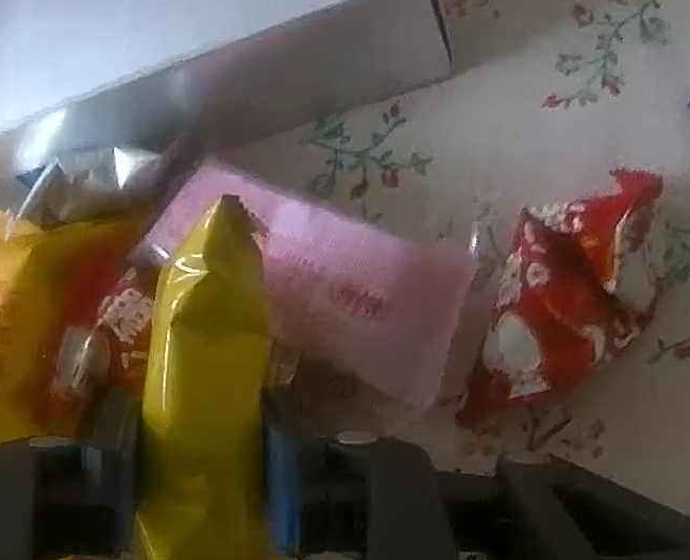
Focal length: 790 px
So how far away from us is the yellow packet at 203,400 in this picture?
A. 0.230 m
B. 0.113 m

B. 0.113 m

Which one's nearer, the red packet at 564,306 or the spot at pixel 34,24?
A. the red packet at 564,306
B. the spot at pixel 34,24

A. the red packet at 564,306

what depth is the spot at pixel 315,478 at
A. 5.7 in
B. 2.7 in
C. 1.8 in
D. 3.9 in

D. 3.9 in

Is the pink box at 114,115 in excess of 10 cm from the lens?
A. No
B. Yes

B. Yes

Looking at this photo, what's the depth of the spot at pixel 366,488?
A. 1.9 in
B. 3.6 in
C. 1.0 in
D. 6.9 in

B. 3.6 in

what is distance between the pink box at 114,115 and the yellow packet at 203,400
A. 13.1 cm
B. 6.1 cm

A. 13.1 cm

